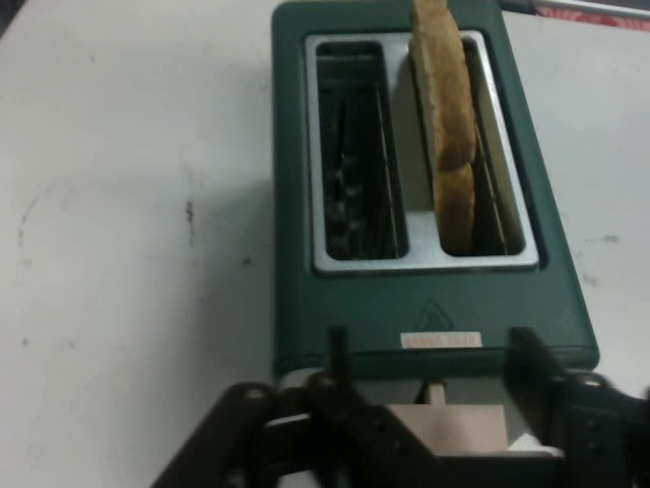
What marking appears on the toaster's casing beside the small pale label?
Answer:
A triangular symbol is marked on the casing beside the label.
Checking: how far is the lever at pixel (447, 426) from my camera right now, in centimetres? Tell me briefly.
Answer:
It's 23 cm away.
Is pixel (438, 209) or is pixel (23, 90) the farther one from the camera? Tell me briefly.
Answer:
That's pixel (23, 90).
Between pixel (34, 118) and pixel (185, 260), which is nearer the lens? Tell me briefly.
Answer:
The nearer one is pixel (185, 260).
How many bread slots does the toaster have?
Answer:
Two slots.
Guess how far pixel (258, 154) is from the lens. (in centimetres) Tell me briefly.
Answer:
Close to 49 cm.
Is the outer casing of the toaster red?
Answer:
No, the outer casing of the toaster is dark green.
